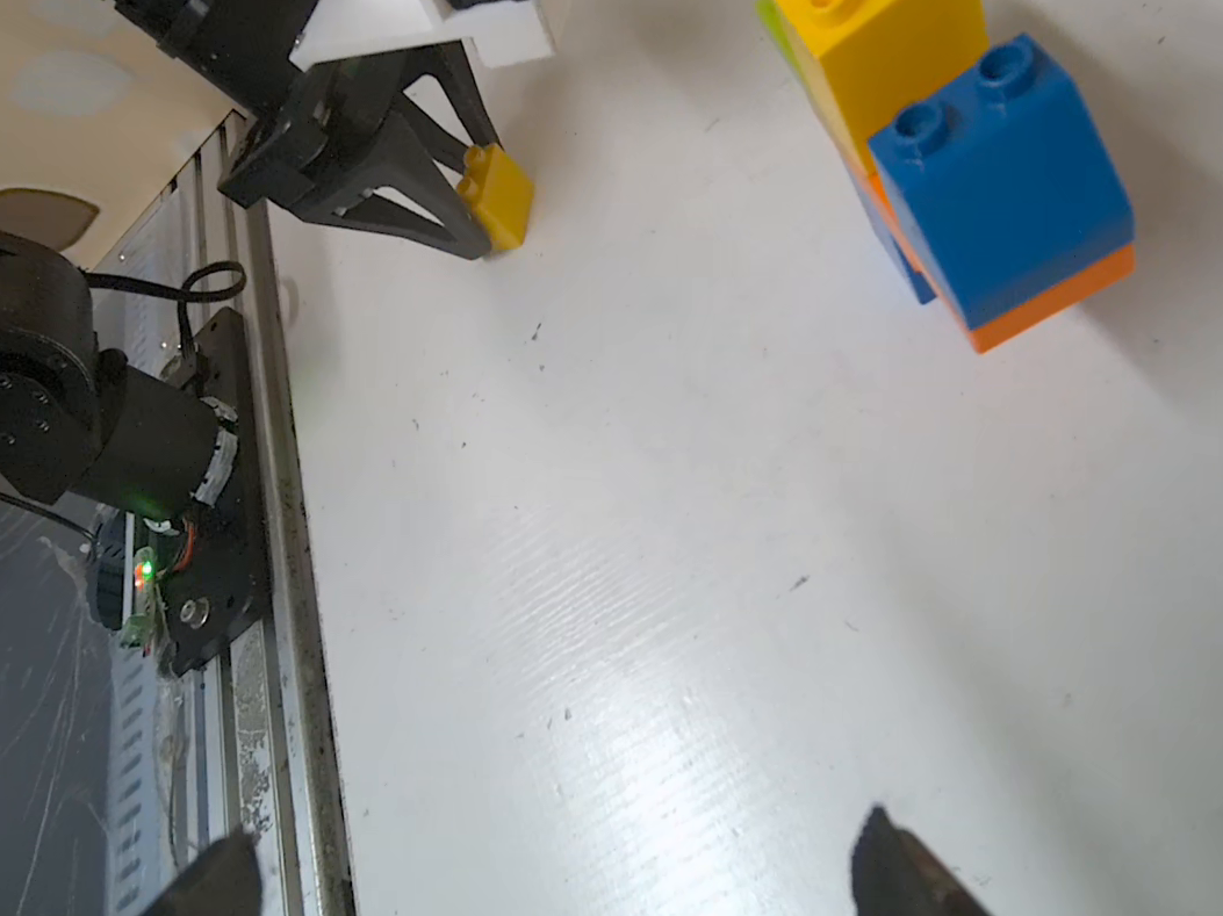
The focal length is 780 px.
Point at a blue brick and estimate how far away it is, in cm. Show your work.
Location: (1004, 185)
Endpoints: (948, 84), (1059, 283)
Size in pixels = √((1059 - 948)² + (283 - 84)²) = 228 px
True size ≈ 4.1 cm
Distance = focal length × true size / size in pixels = 780 × 4.1 / 228 = 14.0 cm
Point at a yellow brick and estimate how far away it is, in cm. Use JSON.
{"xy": [500, 189], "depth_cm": 32.6}
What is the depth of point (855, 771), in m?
0.192
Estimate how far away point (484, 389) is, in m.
0.312
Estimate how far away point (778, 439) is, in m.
0.234
